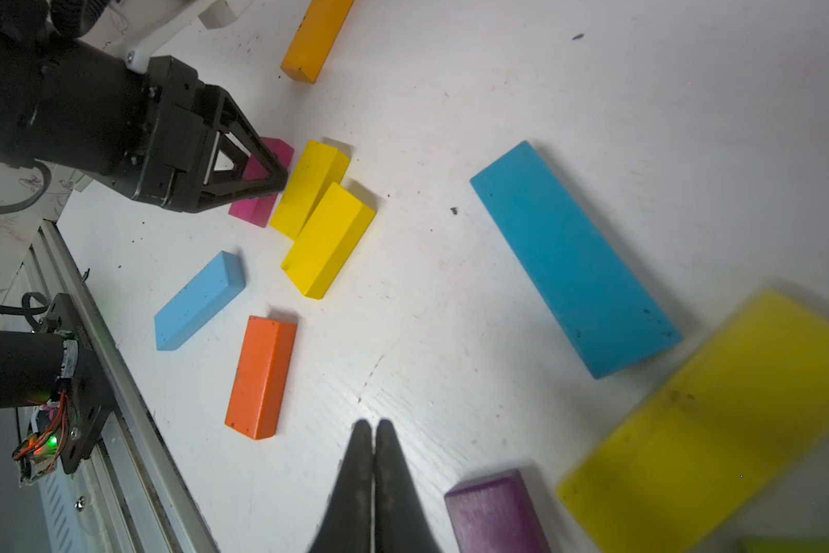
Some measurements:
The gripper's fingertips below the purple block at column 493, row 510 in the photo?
No.
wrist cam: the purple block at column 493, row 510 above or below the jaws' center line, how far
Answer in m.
Jog 0.050 meters down.
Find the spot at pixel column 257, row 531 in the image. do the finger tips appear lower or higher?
The finger tips are higher in the image.
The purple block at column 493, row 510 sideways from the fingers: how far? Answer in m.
Close to 0.046 meters to the right.
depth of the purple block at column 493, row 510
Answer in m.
Maybe 0.126 meters.
